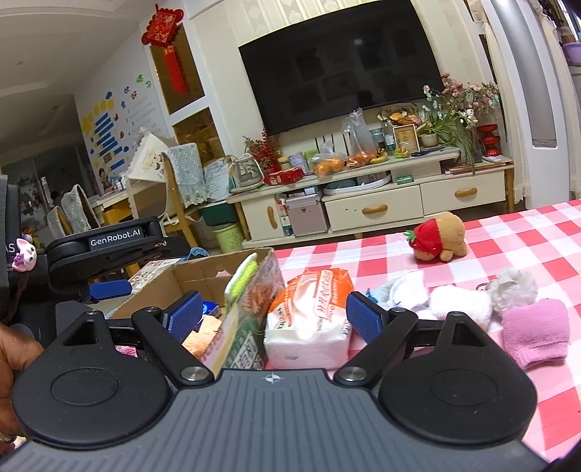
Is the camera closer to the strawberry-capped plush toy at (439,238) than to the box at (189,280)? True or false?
True.
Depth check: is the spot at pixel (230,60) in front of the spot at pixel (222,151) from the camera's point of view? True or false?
True.
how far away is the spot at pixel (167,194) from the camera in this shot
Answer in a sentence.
It's roughly 1.59 metres from the lens.
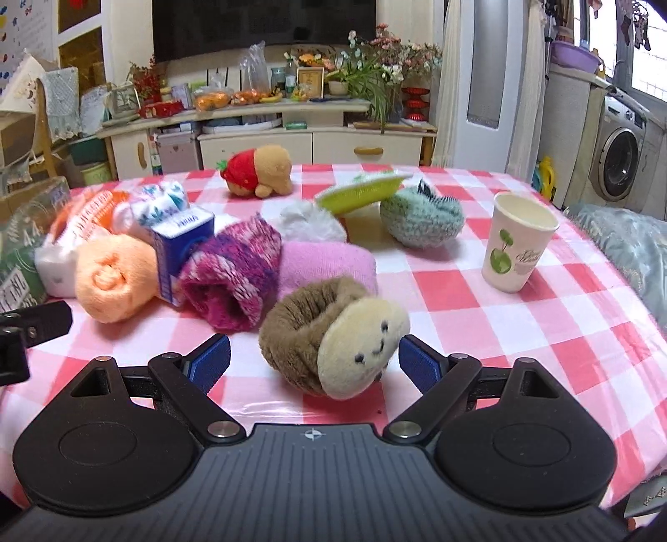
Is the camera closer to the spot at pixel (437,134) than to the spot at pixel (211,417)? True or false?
False.
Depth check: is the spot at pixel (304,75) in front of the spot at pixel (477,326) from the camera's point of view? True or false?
False.
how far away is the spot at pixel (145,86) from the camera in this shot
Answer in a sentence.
It's roughly 1.23 metres from the lens.
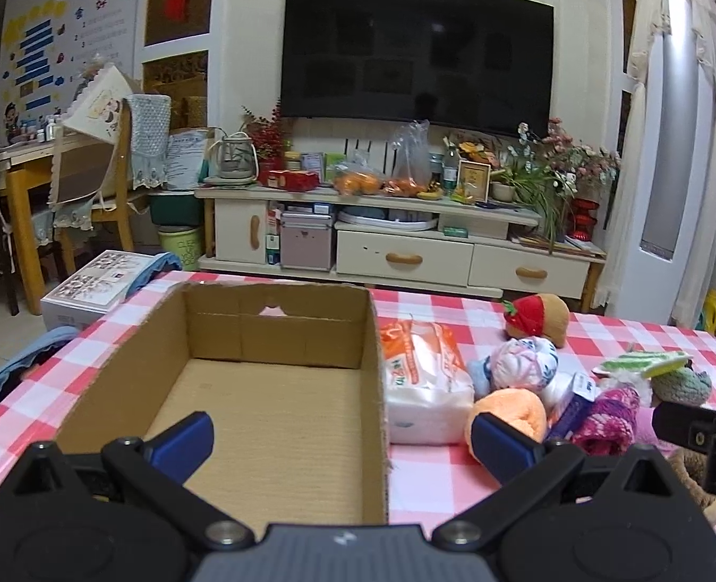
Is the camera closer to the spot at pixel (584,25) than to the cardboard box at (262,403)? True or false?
False.
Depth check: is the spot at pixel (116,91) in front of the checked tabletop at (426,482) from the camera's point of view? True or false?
False.
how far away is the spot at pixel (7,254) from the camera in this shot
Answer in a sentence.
It's roughly 1.17 metres from the lens.
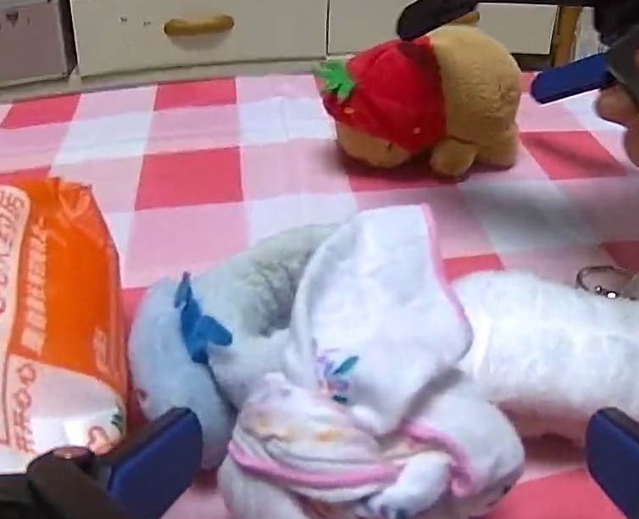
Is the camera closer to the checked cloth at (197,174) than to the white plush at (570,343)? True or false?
False.
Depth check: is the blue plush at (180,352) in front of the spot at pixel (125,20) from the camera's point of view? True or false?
True.
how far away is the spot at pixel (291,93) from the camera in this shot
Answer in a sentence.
It's roughly 0.40 metres from the lens.
